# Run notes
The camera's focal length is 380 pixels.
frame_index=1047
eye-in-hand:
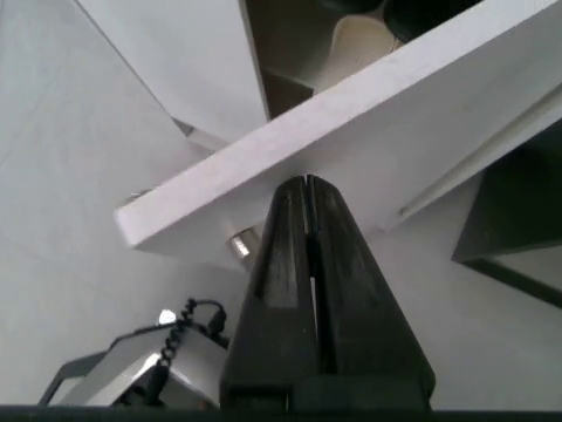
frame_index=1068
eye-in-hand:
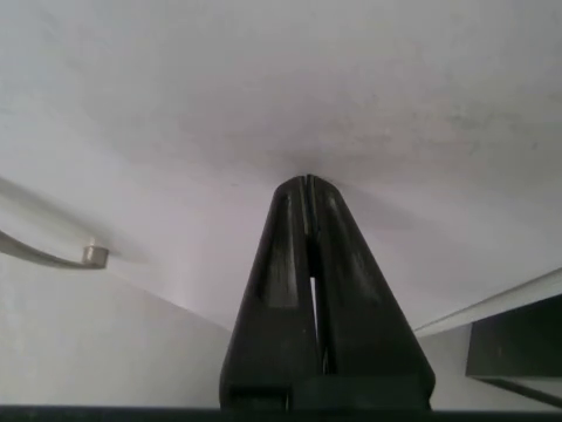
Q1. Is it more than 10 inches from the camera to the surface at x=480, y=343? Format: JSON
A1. {"answer": true}

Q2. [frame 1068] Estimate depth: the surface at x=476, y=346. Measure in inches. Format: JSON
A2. {"answer_in": 30.0}

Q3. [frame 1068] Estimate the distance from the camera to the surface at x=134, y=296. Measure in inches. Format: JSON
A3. {"answer_in": 34.5}

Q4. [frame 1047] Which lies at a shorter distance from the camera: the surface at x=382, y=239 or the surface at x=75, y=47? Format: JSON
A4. {"answer": "surface at x=382, y=239"}

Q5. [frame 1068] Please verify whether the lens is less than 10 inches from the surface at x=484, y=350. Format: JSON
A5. {"answer": false}

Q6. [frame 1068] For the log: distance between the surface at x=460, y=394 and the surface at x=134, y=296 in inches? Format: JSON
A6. {"answer_in": 28.8}

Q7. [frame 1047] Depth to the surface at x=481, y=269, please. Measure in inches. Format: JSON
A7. {"answer_in": 32.4}

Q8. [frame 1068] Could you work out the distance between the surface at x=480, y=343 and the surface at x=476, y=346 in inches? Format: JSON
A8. {"answer_in": 0.5}

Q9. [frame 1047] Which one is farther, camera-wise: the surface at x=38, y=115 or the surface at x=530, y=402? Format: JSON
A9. {"answer": "surface at x=38, y=115"}

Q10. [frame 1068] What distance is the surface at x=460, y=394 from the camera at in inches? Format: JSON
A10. {"answer_in": 31.1}

